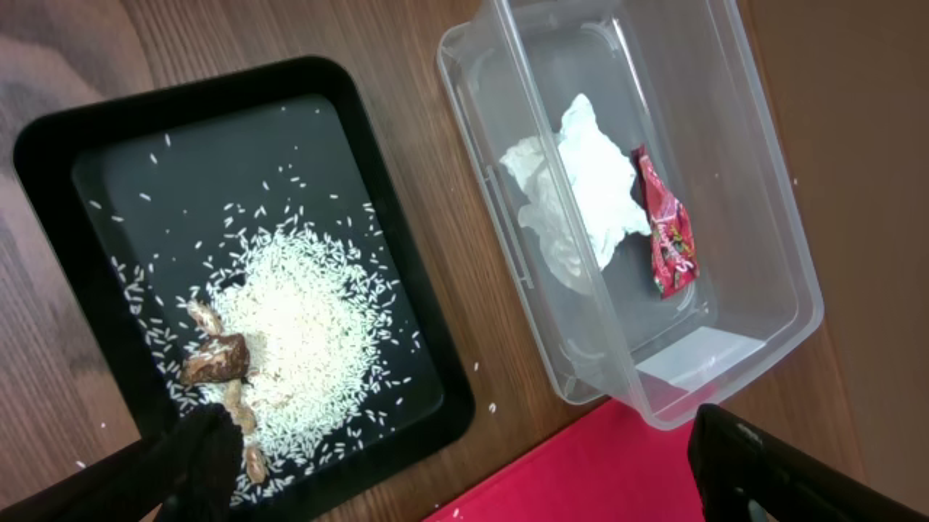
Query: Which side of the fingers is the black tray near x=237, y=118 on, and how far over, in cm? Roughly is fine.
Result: left: 15
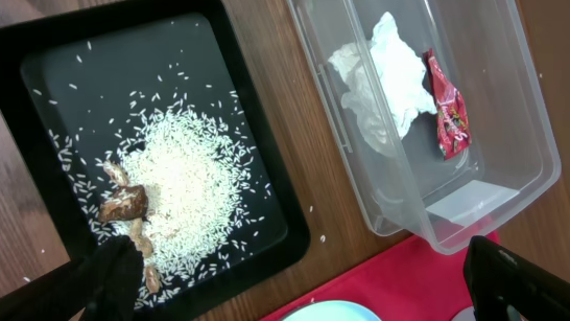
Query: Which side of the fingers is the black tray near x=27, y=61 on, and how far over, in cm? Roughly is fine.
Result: left: 23
